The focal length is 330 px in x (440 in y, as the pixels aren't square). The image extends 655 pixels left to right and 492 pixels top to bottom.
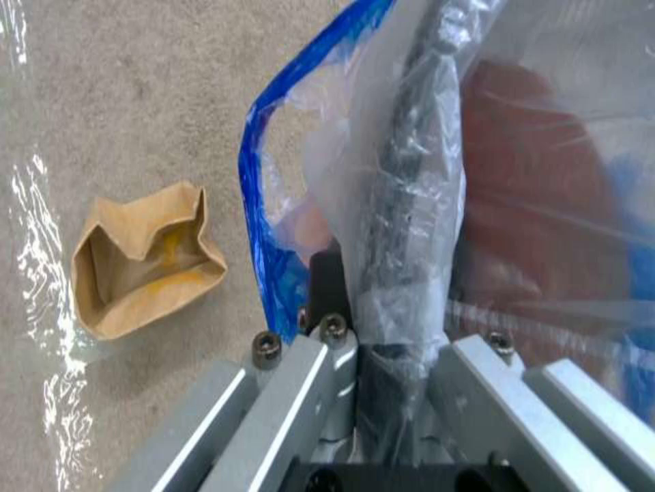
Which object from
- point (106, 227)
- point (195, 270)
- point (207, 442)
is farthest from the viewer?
point (195, 270)

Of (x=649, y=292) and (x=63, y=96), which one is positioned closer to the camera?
(x=649, y=292)

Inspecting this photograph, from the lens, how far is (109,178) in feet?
1.270

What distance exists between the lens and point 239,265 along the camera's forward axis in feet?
1.431

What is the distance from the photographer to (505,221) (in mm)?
198

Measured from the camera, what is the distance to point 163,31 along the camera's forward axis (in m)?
0.426

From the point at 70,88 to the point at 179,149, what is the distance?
0.407ft

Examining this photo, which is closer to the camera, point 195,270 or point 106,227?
point 106,227

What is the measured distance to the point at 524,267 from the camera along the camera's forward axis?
0.194m

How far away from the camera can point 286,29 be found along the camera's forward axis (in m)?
0.497

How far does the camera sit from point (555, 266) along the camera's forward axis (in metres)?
0.187

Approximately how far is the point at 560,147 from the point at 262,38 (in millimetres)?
415

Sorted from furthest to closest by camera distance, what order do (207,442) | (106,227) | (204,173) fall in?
(204,173), (106,227), (207,442)

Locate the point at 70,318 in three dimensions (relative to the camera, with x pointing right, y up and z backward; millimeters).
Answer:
(-280, -62, -360)

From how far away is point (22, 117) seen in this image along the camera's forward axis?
360 millimetres

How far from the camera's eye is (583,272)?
0.180 meters

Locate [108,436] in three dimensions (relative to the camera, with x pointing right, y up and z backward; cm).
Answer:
(-24.1, -16.0, -36.2)

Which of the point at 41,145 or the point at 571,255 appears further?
the point at 41,145

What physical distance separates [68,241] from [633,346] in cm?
48.6

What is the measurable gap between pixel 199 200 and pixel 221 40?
7.82 inches

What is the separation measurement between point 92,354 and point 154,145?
0.194 m

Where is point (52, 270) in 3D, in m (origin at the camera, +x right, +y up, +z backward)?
(-0.298, -0.023, -0.357)

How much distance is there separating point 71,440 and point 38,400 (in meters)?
0.045
